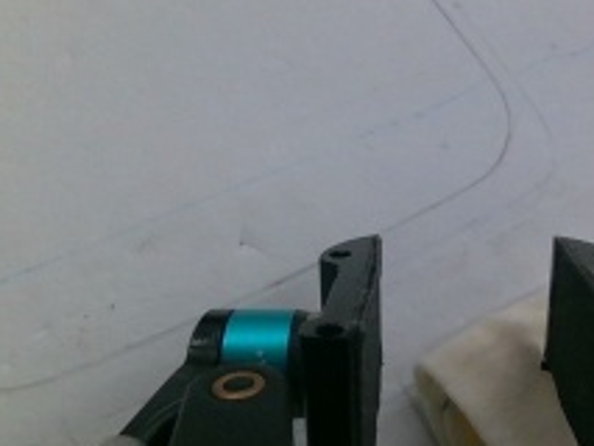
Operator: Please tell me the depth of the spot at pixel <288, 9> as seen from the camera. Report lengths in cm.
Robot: 17 centimetres.
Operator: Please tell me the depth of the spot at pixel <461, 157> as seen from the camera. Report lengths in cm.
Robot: 14 centimetres.
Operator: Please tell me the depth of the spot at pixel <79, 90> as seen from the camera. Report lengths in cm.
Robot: 15 centimetres.
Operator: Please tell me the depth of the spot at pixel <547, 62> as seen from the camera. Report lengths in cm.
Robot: 16 centimetres.
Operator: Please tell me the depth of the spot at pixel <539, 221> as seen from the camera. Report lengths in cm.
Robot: 13 centimetres.
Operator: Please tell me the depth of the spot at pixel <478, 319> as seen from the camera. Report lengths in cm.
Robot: 12 centimetres.
